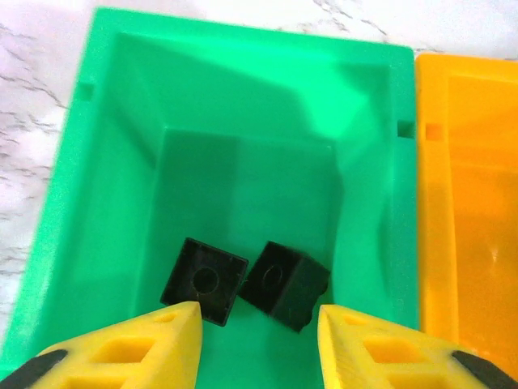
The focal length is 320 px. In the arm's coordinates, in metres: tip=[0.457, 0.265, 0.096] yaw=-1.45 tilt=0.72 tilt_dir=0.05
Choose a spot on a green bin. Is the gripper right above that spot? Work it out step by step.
Green bin: at (244, 33)
Where the gripper would land: (254, 310)
Offset right in the picture ≈ -0.006 m
Offset up in the picture ≈ 0.098 m
Picture right, in the arm's axes = (cos(yaw), sin(yaw)) = (cos(-1.45), sin(-1.45)) = (0.121, -0.993)
Picture up, in the arm's axes = (-sin(yaw), cos(yaw)) = (0.993, 0.121)
Move = offset right · picture right + offset up · picture up = -0.006 · (0.121, -0.993) + 0.098 · (0.993, 0.121) = (0.097, 0.018) m
Target = tip + move = (0.457, 0.265) + (0.097, 0.018) = (0.554, 0.283) m
Length of the move = √(0.097² + 0.018²) = 0.099 m
Lined up (within 0.02 m)? 0.099 ≥ 0.02, so no
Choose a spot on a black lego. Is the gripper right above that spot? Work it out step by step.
Black lego: at (285, 284)
Where the gripper would land: (254, 310)
Offset right in the picture ≈ 0.012 m
Offset up in the picture ≈ 0.012 m
Picture right, in the arm's axes = (cos(yaw), sin(yaw)) = (cos(-1.45), sin(-1.45)) = (0.121, -0.993)
Picture up, in the arm's axes = (-sin(yaw), cos(yaw)) = (0.993, 0.121)
Move = offset right · picture right + offset up · picture up = 0.012 · (0.121, -0.993) + 0.012 · (0.993, 0.121) = (0.013, -0.010) m
Target = tip + move = (0.457, 0.265) + (0.013, -0.010) = (0.470, 0.255) m
Length of the move = √(0.013² + (-0.010)²) = 0.016 m
Lined up (within 0.02 m)? 0.016 < 0.02, so yes
